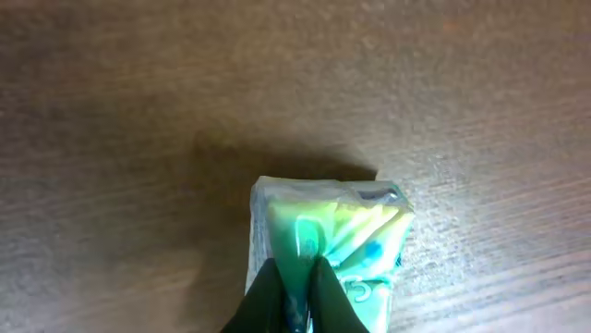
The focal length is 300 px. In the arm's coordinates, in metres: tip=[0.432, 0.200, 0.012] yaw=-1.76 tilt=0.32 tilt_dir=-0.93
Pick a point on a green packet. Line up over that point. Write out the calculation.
Green packet: pixel (339, 221)
Going straight down, the gripper lands at: (292, 275)
Error right in the picture ~ 0.013 m
Error up in the picture ~ 0.020 m
Picture right, in the arm's axes = (cos(yaw), sin(yaw)) = (cos(-1.76), sin(-1.76)) = (-0.188, -0.982)
Picture up, in the arm's axes = (-sin(yaw), cos(yaw)) = (0.982, -0.188)
Move = error right * picture right + error up * picture up = 0.013 * (-0.188, -0.982) + 0.020 * (0.982, -0.188) = (0.017, -0.017) m
New position = tip + move = (0.432, 0.200) + (0.017, -0.017) = (0.449, 0.183) m
Length of the move = sqrt(0.017**2 + (-0.017)**2) = 0.024 m
Already lined up (within 0.02 m)? 0.024 >= 0.02, so no
